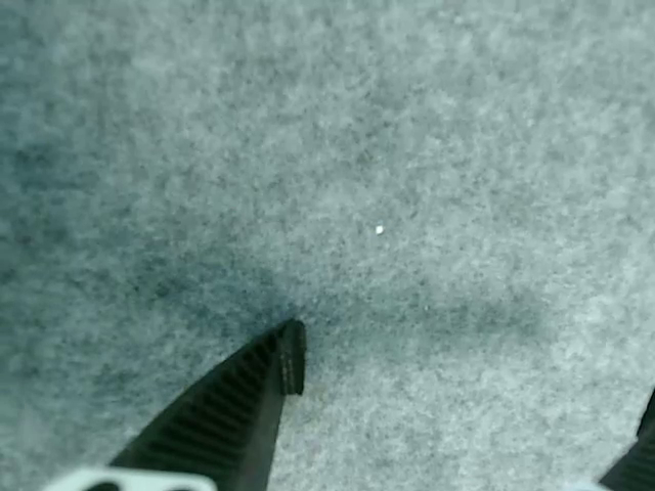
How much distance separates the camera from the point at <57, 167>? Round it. 10cm.
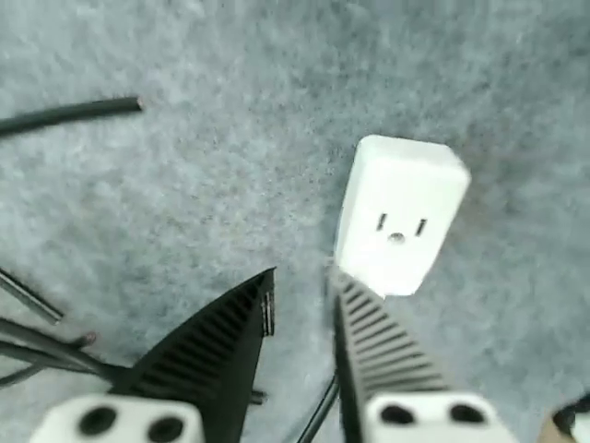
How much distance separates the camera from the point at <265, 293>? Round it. 12cm.
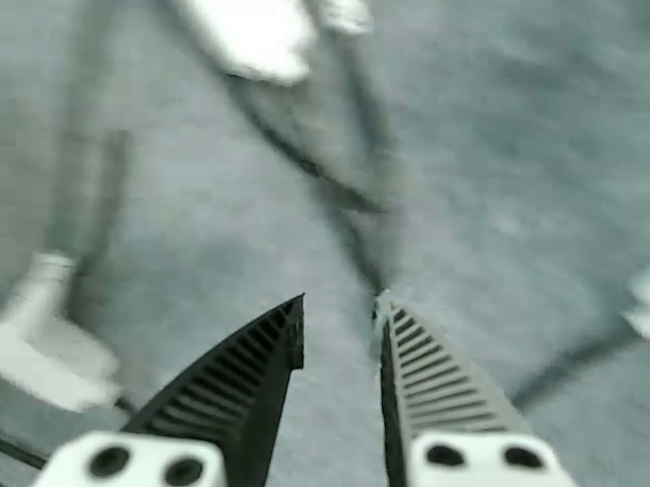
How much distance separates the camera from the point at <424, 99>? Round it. 17cm.
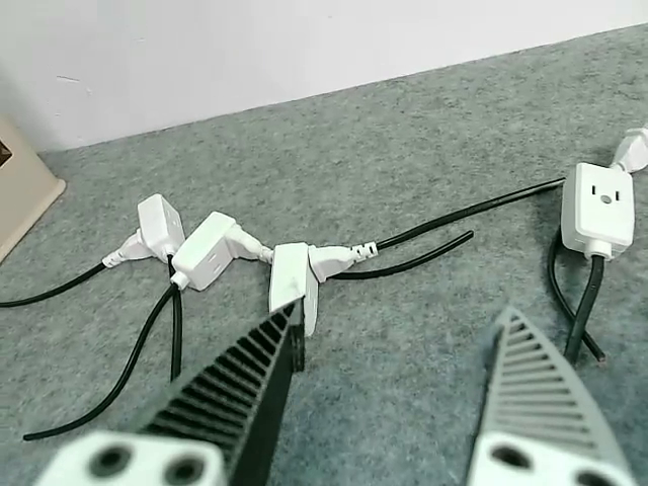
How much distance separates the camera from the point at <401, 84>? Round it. 41cm.
